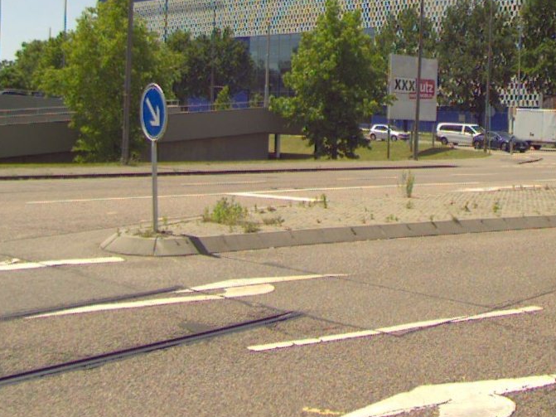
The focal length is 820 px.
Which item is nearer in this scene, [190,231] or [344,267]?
[344,267]

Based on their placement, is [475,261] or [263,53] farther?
[263,53]

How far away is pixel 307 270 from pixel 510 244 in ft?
10.6

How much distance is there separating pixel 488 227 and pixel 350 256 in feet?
11.5

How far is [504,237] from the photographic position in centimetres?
1074

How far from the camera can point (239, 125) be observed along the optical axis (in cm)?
4177

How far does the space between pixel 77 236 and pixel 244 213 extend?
2093mm

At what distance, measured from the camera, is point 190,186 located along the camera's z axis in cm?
1771

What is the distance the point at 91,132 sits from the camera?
106ft

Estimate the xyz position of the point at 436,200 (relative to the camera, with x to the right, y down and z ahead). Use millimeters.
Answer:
(2606, -143, 13367)

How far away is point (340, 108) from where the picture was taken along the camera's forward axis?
41.1 m

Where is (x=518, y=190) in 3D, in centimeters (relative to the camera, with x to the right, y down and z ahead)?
(465, -34, 1570)

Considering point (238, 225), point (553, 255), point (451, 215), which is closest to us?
point (553, 255)

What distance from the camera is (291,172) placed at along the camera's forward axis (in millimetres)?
24181

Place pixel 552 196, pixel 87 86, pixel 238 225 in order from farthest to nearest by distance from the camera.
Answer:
pixel 87 86 > pixel 552 196 > pixel 238 225

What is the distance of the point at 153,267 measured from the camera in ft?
27.0

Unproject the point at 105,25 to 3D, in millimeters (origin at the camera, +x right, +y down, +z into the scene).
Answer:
(-6810, -6964, 31960)

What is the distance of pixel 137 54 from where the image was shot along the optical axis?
32189mm

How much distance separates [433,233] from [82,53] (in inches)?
924

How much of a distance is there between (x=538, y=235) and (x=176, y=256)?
200 inches

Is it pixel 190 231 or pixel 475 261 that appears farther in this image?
pixel 190 231

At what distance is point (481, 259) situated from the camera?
8.99 m

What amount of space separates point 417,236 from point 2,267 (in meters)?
5.10
